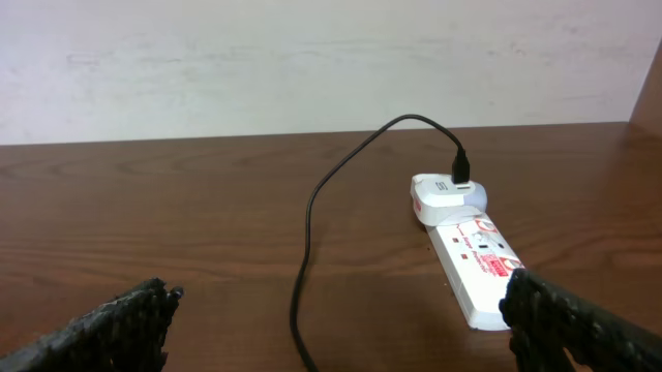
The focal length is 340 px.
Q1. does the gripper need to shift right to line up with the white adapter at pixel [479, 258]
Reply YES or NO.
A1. YES

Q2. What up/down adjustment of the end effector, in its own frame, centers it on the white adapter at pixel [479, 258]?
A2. Down by 11.4cm.

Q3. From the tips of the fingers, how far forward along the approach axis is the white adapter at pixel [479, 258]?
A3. Roughly 17.4cm.

